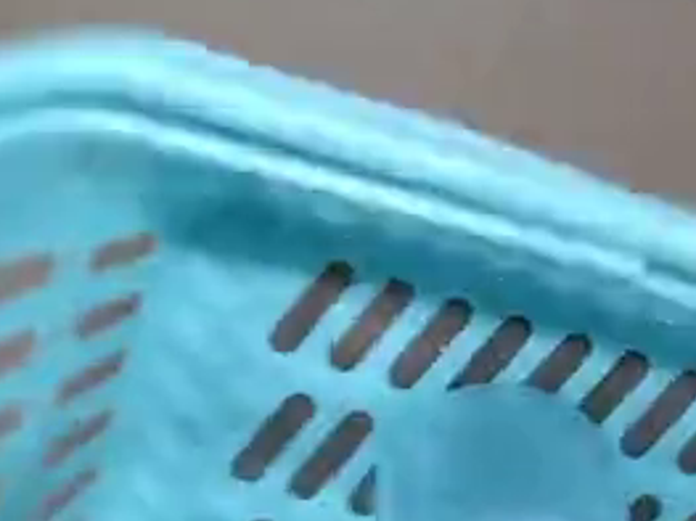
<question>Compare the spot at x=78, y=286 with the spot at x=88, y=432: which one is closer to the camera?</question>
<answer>The spot at x=78, y=286.</answer>
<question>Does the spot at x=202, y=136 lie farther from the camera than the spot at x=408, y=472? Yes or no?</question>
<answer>No</answer>
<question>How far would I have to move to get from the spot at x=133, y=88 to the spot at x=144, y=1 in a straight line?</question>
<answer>Best guess: 15.9 centimetres.</answer>
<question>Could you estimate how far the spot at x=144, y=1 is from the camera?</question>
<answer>The spot at x=144, y=1 sits about 29.8 centimetres away.</answer>
